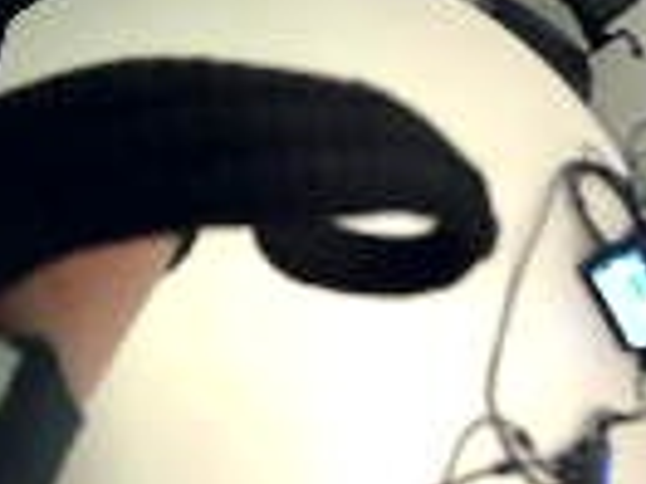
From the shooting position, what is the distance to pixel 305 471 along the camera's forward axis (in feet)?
0.810

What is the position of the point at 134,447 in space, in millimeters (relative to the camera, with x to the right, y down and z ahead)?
(-133, 126, 229)

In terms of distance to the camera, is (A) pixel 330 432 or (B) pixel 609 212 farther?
(B) pixel 609 212

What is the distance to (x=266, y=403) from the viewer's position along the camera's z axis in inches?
10.27

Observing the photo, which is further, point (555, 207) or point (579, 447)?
point (555, 207)

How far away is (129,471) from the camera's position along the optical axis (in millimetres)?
221

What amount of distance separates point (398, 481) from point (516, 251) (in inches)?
9.80

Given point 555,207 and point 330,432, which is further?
point 555,207

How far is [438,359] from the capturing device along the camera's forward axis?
0.997 ft

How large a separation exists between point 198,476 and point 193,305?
0.384 ft

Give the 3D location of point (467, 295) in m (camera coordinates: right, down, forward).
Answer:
(0.126, 0.045, 0.334)

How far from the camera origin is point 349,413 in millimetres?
271

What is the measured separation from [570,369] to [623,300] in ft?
0.326

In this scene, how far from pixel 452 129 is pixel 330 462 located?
1.133 feet

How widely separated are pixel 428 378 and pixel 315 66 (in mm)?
321

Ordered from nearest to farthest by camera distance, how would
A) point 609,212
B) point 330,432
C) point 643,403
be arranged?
point 330,432 → point 643,403 → point 609,212

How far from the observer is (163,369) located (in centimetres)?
25.5

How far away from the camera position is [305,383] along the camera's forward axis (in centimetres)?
27.3

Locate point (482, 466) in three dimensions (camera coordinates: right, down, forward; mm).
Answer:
(130, 185, 277)

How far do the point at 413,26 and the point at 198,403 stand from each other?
48.2 cm

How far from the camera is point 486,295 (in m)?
0.340

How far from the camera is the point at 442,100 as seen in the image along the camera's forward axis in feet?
1.394

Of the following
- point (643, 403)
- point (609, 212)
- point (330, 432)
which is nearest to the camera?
point (330, 432)
